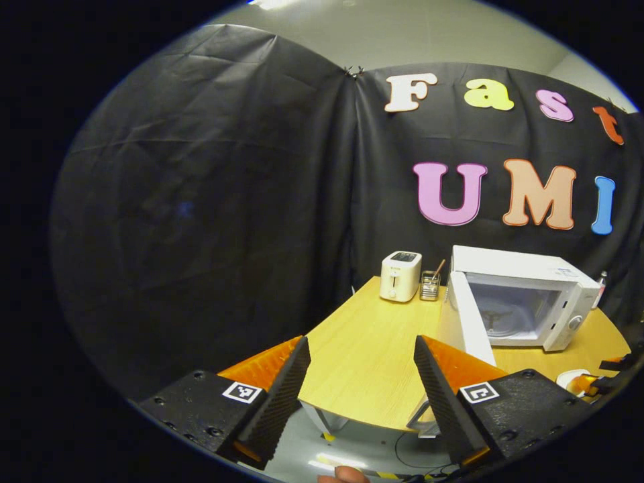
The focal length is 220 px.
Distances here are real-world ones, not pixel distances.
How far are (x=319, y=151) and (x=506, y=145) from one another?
80.0cm

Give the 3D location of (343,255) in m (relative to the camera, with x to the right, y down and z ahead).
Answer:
(0.104, 0.082, 1.065)

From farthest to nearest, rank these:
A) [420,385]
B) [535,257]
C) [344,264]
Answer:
[344,264]
[535,257]
[420,385]

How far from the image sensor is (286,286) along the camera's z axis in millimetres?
734

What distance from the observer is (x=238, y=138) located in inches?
20.88

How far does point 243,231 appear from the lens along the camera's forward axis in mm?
596

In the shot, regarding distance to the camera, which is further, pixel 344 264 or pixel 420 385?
pixel 344 264

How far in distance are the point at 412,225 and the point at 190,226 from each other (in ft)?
2.83

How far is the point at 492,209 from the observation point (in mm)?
657

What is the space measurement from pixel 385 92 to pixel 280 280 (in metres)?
1.13

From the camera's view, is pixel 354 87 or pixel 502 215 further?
pixel 354 87

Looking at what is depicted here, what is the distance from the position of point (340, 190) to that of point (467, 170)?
575mm

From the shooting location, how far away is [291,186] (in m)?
0.72

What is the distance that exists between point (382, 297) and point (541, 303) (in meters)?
0.57

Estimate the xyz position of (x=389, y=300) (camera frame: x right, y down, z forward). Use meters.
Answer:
(0.248, 0.253, 0.751)

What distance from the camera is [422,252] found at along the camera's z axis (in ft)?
2.94

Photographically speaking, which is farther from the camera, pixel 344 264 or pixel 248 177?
pixel 344 264

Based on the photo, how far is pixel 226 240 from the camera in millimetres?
557

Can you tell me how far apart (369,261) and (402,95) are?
1.01 meters

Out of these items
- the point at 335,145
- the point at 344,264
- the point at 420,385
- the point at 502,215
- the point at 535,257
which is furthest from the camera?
the point at 344,264

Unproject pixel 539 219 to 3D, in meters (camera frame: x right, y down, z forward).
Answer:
(0.850, -0.115, 0.517)

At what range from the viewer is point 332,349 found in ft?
1.62

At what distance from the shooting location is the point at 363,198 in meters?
1.00
